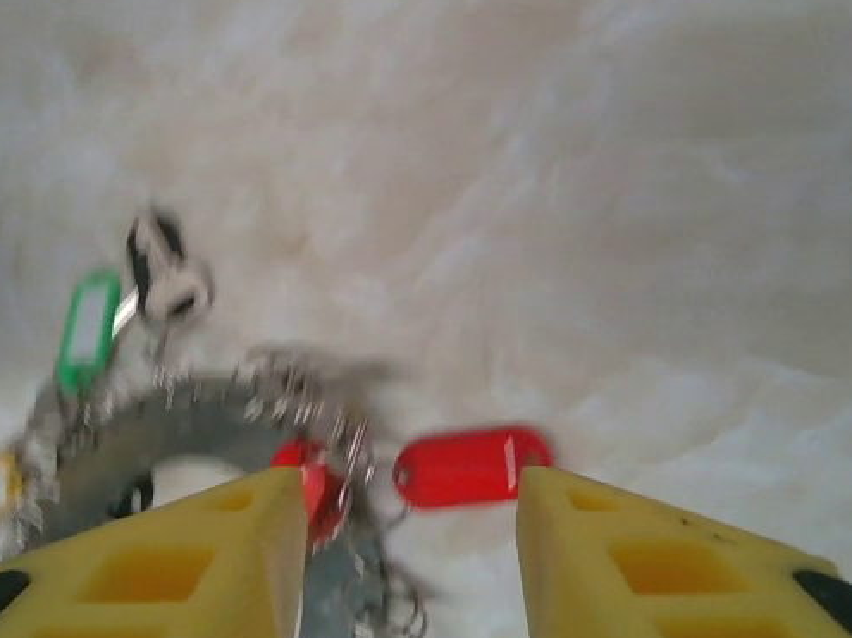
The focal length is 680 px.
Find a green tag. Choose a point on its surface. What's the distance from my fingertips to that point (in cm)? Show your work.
Where the fingertips would meet: pixel (412, 500), depth ≈ 9.3 cm
Green tag: pixel (88, 331), depth ≈ 26.8 cm
Ahead = object depth - fingertip depth = 26.8 - 9.3 = 17.5 cm
Right of the fingertips ≈ -12.8 cm
Down from the fingertips ≈ -0.1 cm
Straight-line distance = √(ahead² + right² + down²) = √(17.5² + (-12.8)² + (-0.1)²) = 21.7 cm
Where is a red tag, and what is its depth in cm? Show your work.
Pixel: (455, 468)
Edges: (393, 477), (552, 458)
Span in pixels = √((552 - 393)² + (477 - 458)²) = 160 px
Physical span ≈ 5.0 cm
Depth = focal length × physical span / span in pixels = 680 × 5.0 / 160 = 21.2 cm
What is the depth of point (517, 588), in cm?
19.7
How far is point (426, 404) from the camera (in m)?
0.219
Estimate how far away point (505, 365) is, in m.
0.214
